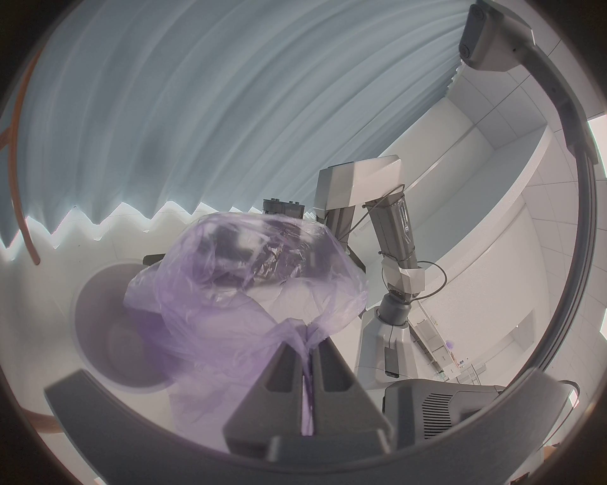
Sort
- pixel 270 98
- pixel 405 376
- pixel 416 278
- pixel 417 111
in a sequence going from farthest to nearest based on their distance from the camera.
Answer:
pixel 417 111
pixel 270 98
pixel 416 278
pixel 405 376

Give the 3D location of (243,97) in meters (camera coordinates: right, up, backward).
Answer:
(-0.233, 0.568, -0.481)

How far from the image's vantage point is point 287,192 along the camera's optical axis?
120.9 cm

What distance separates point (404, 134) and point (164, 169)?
235.5 cm

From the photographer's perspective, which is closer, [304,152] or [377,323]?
[377,323]

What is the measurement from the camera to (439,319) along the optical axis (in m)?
1.561

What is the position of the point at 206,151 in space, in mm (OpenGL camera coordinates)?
(-432, 410, -608)

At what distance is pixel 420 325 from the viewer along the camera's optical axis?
66.27 inches

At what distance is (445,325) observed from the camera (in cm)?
151.1

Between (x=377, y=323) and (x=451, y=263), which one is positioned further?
(x=451, y=263)

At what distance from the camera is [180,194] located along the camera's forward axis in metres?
0.704

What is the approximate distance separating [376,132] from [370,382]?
1.605 metres

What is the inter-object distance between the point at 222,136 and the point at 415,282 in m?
0.852

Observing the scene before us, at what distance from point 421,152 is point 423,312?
77.68 inches

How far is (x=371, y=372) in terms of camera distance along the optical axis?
0.813ft

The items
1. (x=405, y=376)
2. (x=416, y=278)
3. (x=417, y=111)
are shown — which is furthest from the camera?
(x=417, y=111)

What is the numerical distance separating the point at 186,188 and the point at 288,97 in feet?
2.103

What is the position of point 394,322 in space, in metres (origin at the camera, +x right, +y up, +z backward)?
(0.232, -0.203, -0.359)

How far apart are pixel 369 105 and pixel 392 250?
0.997m

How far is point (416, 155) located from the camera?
162.4cm

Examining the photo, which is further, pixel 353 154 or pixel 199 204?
pixel 353 154

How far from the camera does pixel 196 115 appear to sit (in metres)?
0.372

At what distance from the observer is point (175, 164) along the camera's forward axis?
1.507ft
